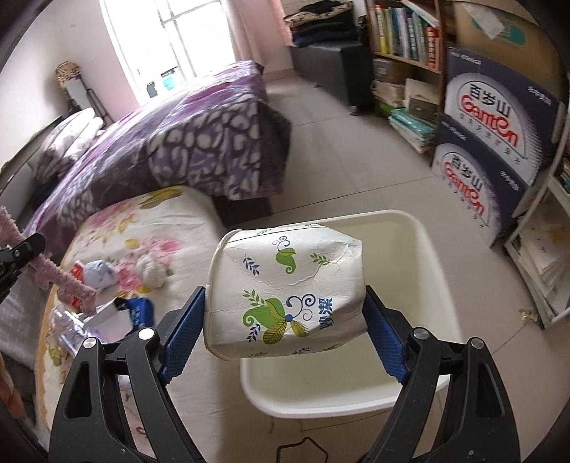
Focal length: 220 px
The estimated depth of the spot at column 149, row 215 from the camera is 39 centimeters.
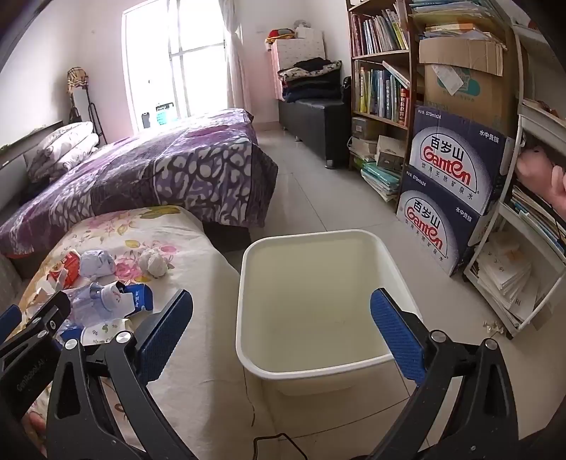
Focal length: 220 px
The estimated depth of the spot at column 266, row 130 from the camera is 233 centimeters.
